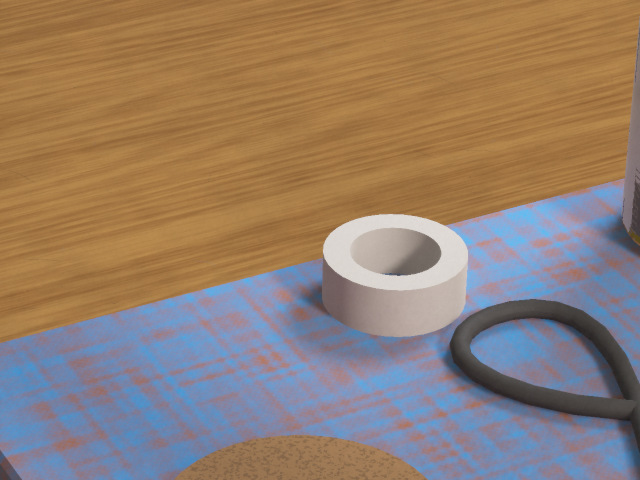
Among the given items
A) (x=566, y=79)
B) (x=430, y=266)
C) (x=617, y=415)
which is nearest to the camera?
(x=617, y=415)

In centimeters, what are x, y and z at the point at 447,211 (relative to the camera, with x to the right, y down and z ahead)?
(10.4, -2.3, 221.5)

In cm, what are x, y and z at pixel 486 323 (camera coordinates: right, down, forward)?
(5.7, 2.9, 94.0)

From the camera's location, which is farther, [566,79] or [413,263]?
[566,79]

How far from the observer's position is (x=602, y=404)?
2.941ft

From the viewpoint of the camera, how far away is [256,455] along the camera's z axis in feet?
2.859

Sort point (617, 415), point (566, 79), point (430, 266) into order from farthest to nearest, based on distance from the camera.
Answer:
point (566, 79), point (430, 266), point (617, 415)

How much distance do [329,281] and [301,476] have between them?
10.3cm

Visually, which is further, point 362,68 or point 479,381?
point 362,68

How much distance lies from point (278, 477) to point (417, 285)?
0.339 ft

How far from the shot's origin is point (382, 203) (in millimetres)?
2224

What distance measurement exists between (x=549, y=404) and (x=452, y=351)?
43 mm

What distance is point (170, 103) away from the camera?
2.361 m

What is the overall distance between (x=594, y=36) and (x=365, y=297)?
62.41 inches

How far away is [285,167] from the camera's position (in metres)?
2.271

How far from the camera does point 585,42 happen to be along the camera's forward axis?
247.7 centimetres

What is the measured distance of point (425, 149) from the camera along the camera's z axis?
2302 millimetres

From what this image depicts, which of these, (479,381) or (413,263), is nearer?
(479,381)

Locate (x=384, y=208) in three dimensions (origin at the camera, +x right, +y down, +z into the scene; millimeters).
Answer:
(52, -26, 2217)

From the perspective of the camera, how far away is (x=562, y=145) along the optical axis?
2.313 m

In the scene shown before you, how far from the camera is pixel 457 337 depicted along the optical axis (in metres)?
0.928

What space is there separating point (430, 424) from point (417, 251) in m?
0.091

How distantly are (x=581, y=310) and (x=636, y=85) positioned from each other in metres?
0.086
